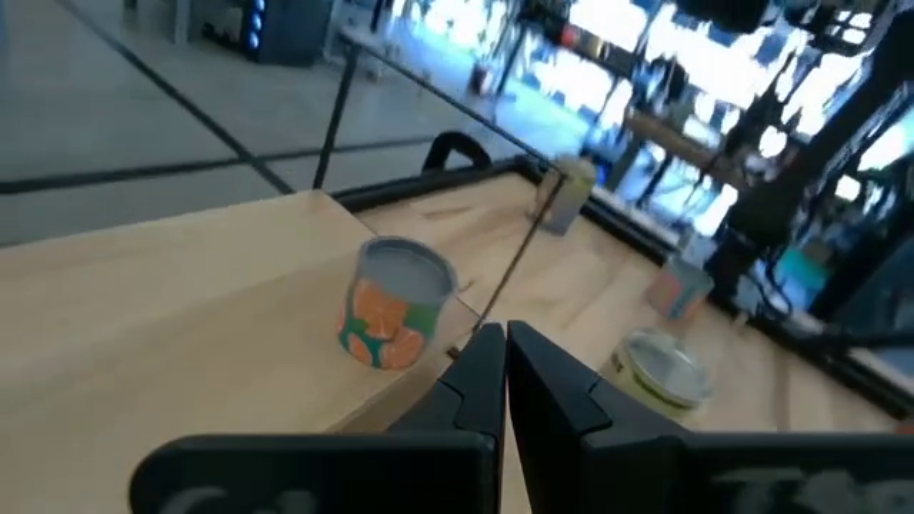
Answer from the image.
(1) Looking at the can @ (404, 280), how wide is it? A rough figure will do.
Solution: roughly 5cm
(2) What's the depth to the can @ (404, 280)? A rough figure will do.
Solution: roughly 28cm
(3) Determine the length of the can @ (404, 280). A rough figure will do.
Solution: roughly 8cm
